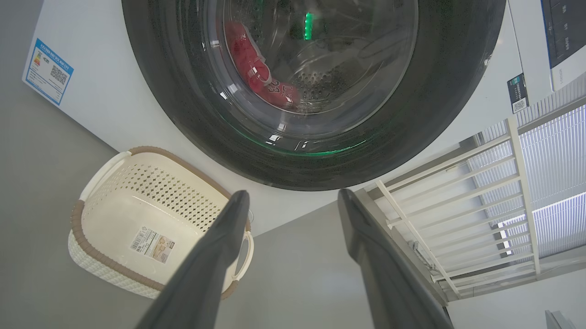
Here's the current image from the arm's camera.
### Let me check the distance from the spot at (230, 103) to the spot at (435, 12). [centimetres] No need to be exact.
Just about 33 centimetres.

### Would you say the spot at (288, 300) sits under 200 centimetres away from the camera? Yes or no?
yes

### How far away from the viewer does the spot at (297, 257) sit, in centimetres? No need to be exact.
Maybe 89 centimetres.

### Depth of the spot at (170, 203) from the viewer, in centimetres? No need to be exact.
Maybe 51 centimetres.

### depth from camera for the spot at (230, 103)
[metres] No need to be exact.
Its depth is about 0.41 metres.

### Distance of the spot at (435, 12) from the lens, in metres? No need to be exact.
Roughly 0.28 metres.

